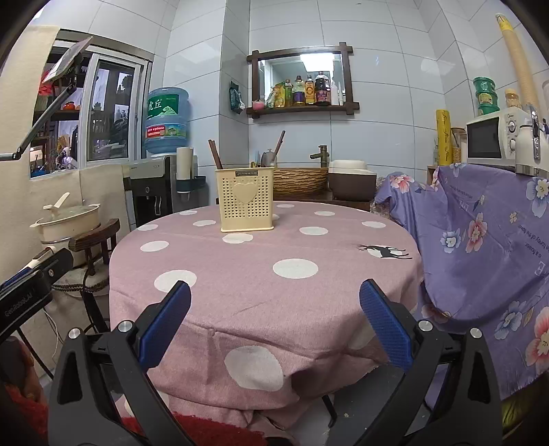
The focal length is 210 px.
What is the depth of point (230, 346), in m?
0.188
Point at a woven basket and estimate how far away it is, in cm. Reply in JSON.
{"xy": [302, 182], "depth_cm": 101.7}
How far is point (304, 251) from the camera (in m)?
0.394
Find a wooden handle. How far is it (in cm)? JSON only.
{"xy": [214, 149], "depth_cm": 52.0}
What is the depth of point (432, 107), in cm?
99.3
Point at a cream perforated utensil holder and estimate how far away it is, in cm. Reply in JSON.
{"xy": [244, 191], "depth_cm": 49.7}
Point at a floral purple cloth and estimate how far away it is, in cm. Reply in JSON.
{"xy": [452, 219], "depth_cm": 74.7}
